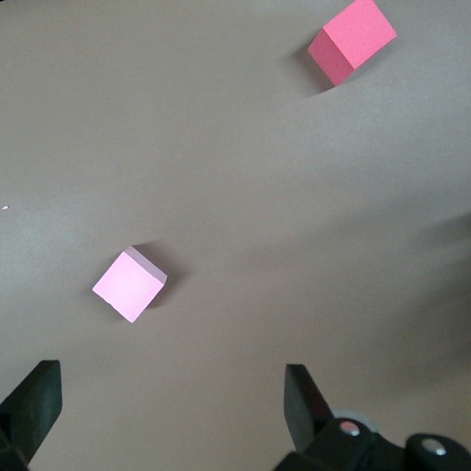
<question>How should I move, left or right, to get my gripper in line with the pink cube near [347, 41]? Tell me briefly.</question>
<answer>Confirmed: right.</answer>
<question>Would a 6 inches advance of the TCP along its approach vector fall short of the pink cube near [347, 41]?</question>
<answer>Yes</answer>
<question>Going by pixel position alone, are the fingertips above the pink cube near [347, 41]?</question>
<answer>No.</answer>
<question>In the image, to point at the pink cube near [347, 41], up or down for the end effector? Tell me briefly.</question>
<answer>Up, in its own frame.</answer>
